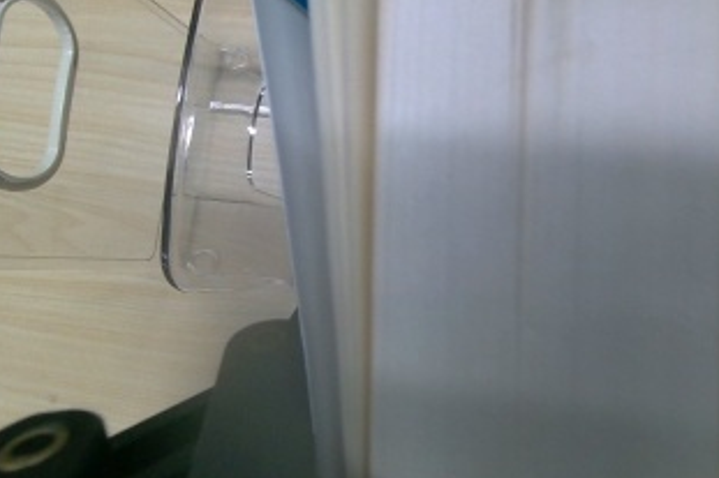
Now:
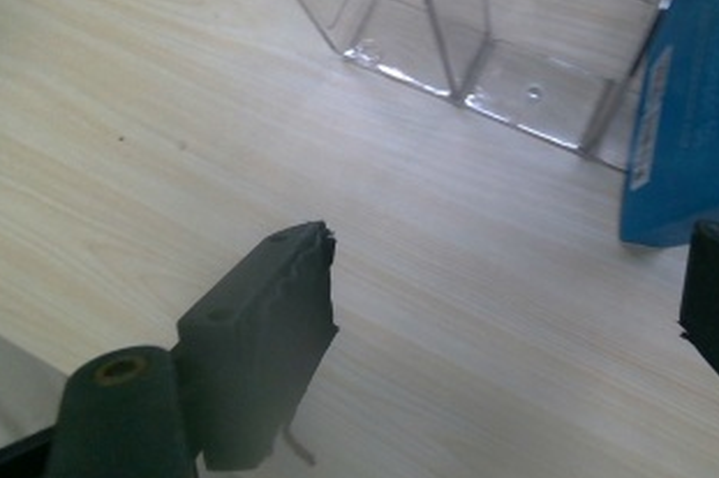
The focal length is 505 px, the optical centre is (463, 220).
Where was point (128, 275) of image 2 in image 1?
out of view
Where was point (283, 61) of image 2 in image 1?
[126, 287]
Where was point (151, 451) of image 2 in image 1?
on the gripper
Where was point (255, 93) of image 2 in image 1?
[109, 326]
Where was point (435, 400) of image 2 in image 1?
out of view
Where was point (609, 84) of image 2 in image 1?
hidden
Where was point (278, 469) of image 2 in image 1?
out of view
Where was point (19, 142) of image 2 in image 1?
out of view
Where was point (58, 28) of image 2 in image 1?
out of view
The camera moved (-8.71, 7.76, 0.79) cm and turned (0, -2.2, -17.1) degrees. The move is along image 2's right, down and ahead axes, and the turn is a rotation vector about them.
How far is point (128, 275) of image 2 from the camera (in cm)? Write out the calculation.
Same point in image 1: out of view, so can't triangulate
Depth ≈ 30.0 cm
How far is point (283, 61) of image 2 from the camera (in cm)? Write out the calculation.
Same point in image 1: (126, 287)
Lens distortion: small
With the camera's turn undone = (126, 287) rotated by (0, 2.2, 17.1) degrees = (148, 189)
Shift in x = 148 - 283 = -135 px
Pixels from centre = 148 - 463 = -315 px
Depth = (focal length * move right - pixels from centre * move ahead) / shift = (505 * (-8.71) - (-315) * 0.79) / (-135) = (-4398.55 - (-248.85)) / (-135) = -4149.7 / (-135) = 30.7 cm
